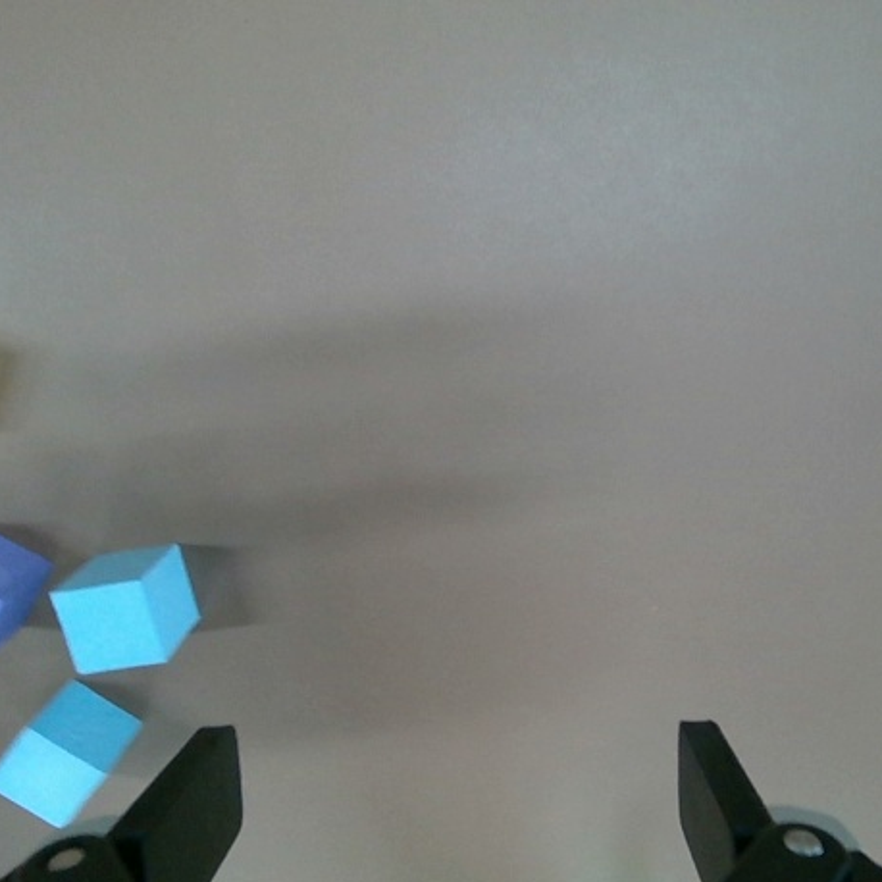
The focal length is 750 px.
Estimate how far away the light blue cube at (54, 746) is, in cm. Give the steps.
Physical span ≈ 6.4 cm
Edges: (27, 726), (102, 783)
Span in pixels = √((102 - 27)² + (783 - 726)²) = 94 px
Distance from the camera = focal length × physical span / span in pixels = 750 × 6.4 / 94 = 51.1 cm
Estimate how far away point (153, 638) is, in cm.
47.9
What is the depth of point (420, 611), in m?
0.543
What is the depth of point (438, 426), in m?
0.504
